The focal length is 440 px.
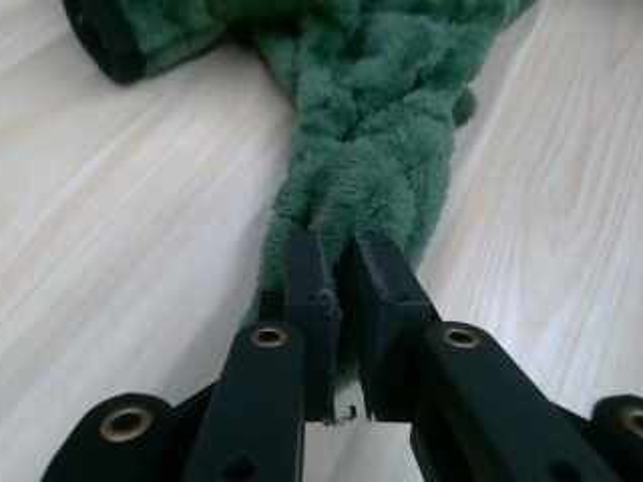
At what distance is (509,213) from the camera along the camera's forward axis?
6.58 inches

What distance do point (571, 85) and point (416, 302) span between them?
0.19 meters

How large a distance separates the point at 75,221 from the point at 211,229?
45 millimetres

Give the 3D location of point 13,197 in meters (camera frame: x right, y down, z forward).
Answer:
(-0.105, -0.015, 0.142)

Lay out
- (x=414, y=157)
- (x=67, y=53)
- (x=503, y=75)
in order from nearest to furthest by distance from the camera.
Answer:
1. (x=414, y=157)
2. (x=67, y=53)
3. (x=503, y=75)

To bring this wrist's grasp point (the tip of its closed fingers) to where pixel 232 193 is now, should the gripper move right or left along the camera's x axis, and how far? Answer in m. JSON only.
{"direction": "left", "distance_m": 0.036}

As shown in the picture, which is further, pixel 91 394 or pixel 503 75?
pixel 503 75

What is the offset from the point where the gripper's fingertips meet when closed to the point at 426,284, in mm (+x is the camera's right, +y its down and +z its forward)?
(31, 7, 34)

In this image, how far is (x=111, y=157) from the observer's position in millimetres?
156

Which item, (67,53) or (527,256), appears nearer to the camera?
(527,256)

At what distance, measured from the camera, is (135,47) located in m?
0.16

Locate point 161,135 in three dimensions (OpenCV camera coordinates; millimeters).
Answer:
(-61, -40, 164)

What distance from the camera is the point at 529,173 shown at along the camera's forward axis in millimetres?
179

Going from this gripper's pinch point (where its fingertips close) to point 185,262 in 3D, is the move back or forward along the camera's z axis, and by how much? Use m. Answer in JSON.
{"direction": "forward", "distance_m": 0.026}

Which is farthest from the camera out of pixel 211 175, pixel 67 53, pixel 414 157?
pixel 67 53

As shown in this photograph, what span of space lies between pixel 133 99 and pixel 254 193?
6.7cm

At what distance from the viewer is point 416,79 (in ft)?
0.46

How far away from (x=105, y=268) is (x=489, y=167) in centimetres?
14.7

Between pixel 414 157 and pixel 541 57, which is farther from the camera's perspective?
pixel 541 57

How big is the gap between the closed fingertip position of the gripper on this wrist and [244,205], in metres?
0.05

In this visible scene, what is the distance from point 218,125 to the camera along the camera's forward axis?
17.0cm

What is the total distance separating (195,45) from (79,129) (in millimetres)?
58

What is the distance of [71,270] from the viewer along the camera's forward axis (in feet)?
0.44

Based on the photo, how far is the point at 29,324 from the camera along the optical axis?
4.86 inches

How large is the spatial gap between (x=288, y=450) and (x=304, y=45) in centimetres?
15.1

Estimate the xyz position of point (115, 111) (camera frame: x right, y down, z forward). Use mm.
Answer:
(-81, -51, 167)

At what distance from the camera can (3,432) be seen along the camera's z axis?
4.30 inches
